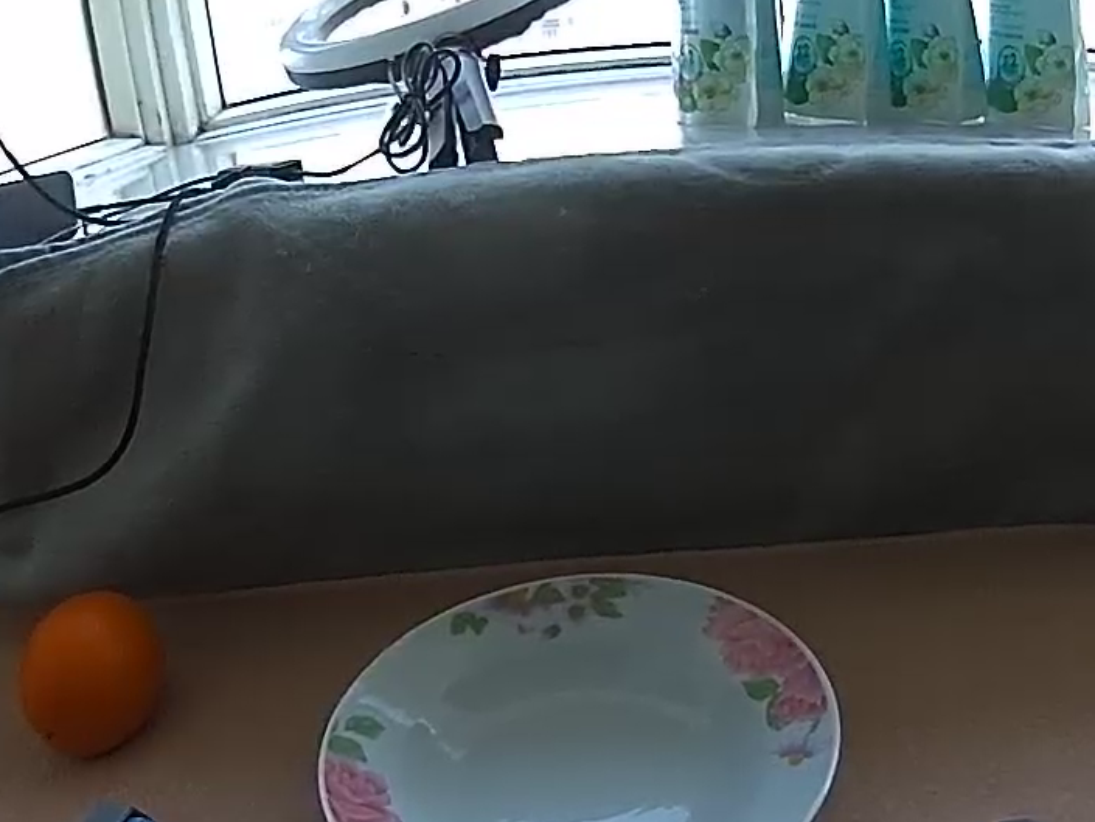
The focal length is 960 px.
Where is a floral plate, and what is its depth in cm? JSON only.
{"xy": [590, 757], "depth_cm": 34.7}
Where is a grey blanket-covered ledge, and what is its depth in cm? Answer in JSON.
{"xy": [763, 342], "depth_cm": 37.7}
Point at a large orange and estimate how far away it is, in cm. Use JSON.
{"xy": [89, 672], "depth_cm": 36.0}
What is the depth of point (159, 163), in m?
1.00
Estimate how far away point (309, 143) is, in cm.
100.5
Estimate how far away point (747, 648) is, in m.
0.36
